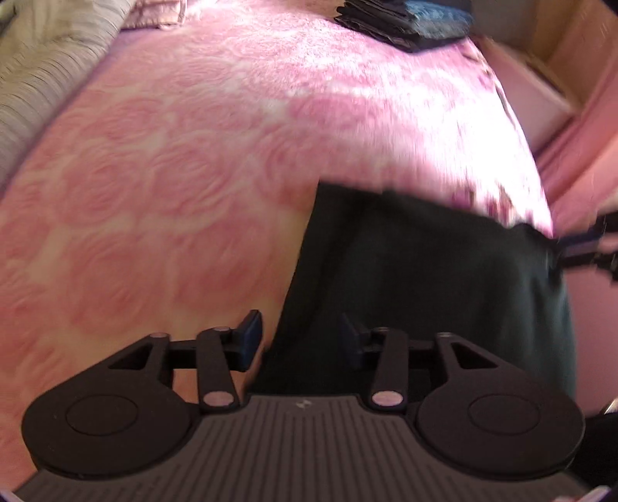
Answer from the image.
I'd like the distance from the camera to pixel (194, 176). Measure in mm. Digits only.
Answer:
303
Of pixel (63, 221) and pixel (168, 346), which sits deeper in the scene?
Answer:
pixel (63, 221)
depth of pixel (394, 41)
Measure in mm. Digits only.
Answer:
474
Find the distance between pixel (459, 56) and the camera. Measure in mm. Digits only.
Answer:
524
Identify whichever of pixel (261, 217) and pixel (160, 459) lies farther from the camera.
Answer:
pixel (261, 217)
